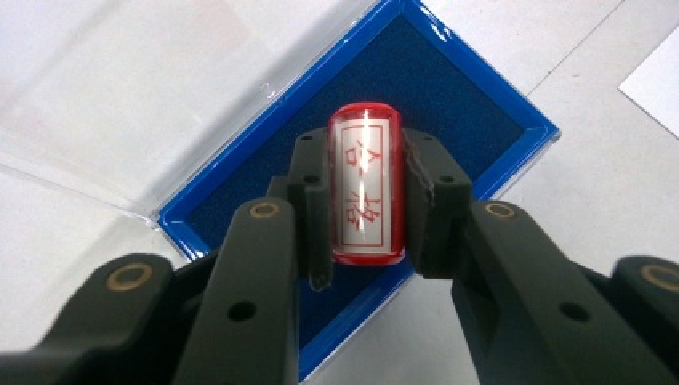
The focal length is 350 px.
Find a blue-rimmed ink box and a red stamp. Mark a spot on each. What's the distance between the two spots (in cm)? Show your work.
Blue-rimmed ink box: pixel (482, 105), depth ≈ 13.0 cm
Red stamp: pixel (364, 183), depth ≈ 10.1 cm
Offset across the image ≈ 5.6 cm
Depth offset = 13.0 - 10.1 = 2.9 cm
Distance = sqrt(offset across the image^2 + depth offset^2) = sqrt(5.6^2 + 2.9^2) = 6.3 cm
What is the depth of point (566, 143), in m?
0.141
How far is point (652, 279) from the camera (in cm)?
6.2
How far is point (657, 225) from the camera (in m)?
0.137
